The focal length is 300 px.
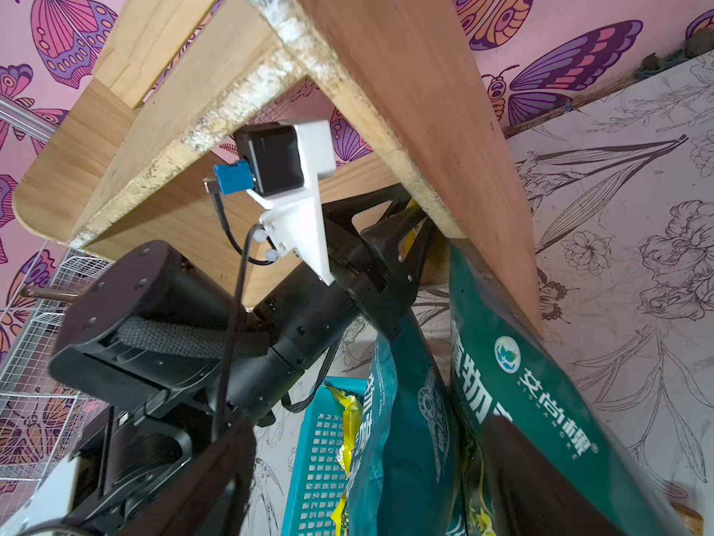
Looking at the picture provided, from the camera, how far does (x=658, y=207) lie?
1.173 feet

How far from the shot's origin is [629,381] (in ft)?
1.053

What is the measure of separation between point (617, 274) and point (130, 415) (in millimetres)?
497

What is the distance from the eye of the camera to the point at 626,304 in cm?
34.6

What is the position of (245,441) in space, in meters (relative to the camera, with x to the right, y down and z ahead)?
(-0.033, 0.048, 0.093)

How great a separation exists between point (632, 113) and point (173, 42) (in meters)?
0.604

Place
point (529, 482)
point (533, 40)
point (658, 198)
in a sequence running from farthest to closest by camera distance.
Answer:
point (533, 40) > point (658, 198) > point (529, 482)

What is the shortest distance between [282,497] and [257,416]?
0.477 meters

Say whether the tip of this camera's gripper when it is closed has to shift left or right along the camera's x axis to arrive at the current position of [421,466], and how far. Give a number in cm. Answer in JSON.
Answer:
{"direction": "right", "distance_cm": 3.4}

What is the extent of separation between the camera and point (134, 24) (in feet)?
1.047

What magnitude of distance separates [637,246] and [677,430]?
7.55 inches

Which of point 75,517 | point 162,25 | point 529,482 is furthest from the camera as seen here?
point 162,25

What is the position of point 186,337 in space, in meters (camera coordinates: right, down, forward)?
(-0.085, 0.033, 0.156)

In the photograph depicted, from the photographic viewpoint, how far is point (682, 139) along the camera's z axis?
366 mm

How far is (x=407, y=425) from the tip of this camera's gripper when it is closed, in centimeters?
10.7

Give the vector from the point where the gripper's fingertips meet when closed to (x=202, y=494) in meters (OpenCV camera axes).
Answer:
(-0.040, -0.001, -0.024)

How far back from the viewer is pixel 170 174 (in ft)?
0.626

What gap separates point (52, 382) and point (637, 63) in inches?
45.33

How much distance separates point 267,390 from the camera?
0.193 m

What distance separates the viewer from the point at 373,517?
15.6cm

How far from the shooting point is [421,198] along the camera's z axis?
16.8cm

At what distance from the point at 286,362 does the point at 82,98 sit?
15.76 inches

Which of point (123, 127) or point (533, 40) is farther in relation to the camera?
point (533, 40)

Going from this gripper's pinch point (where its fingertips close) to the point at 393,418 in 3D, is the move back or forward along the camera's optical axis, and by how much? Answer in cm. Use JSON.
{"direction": "forward", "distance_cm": 9.0}

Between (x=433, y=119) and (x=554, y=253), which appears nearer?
(x=433, y=119)

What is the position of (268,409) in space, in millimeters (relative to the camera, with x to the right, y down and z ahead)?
(-57, 86, 203)
